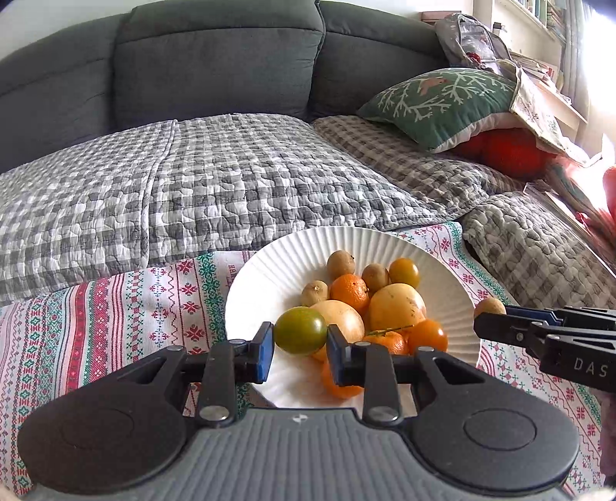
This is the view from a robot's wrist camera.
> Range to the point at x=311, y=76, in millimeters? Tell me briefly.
From where the picture was taken, the point at x=311, y=76 is about 678 millimeters away.
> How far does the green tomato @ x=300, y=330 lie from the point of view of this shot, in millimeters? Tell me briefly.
The distance from the camera to the green tomato @ x=300, y=330 is 140 millimeters.
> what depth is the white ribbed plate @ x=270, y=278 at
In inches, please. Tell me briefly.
The white ribbed plate @ x=270, y=278 has a depth from the camera of 9.9 inches.
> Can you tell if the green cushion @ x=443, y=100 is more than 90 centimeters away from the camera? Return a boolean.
false
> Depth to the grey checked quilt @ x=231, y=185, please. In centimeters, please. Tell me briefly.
From the lens, the grey checked quilt @ x=231, y=185 is about 32.9 centimeters away.
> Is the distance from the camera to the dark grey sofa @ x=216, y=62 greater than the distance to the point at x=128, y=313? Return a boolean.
true
